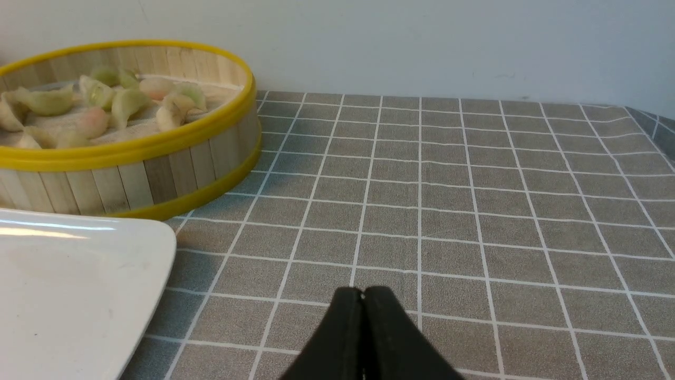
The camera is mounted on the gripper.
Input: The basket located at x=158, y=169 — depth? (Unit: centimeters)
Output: The basket located at x=158, y=169 sits about 35.5 cm away.
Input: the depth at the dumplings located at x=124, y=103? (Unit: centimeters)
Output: I'd say 40.0 cm.
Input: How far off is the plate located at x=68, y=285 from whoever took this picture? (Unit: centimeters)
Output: About 31.2 cm from the camera.
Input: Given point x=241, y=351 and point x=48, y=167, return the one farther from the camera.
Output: Point x=48, y=167 is deeper.
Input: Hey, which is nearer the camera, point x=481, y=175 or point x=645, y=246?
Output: Looks like point x=645, y=246.
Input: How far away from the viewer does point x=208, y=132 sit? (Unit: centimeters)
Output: I'd say 36.8 cm.
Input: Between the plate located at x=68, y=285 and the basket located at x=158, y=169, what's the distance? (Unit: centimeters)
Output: The distance is about 9.8 cm.
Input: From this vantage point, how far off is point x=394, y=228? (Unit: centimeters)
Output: Roughly 37.3 cm from the viewpoint.
